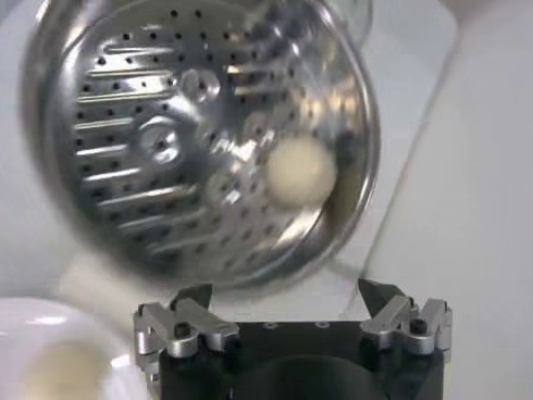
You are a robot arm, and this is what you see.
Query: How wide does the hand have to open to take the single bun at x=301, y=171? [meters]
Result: Roughly 0.071 meters
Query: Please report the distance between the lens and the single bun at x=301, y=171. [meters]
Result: Roughly 0.341 meters
